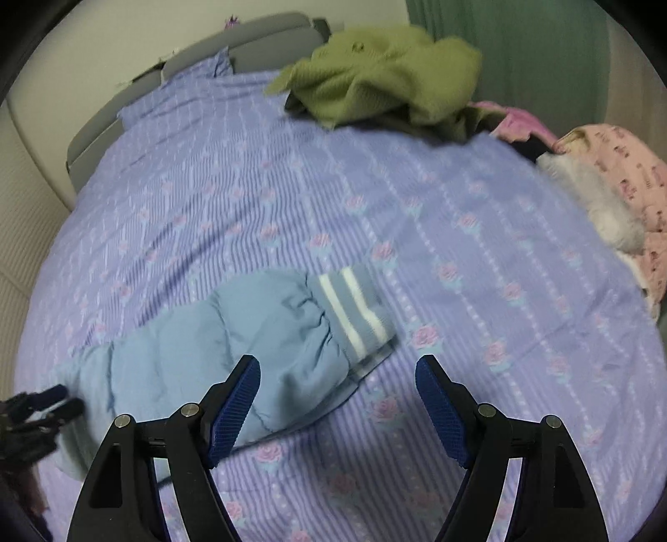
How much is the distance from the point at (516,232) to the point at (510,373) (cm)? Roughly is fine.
It comes to 15cm.

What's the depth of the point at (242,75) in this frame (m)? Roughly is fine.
Maybe 0.78m.

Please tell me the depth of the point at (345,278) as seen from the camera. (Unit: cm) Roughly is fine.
19cm or so.

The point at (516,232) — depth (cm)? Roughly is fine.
I'd estimate 23cm.

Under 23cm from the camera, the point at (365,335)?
Yes.

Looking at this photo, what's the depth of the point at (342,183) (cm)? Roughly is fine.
The camera is 31cm from the point at (342,183).

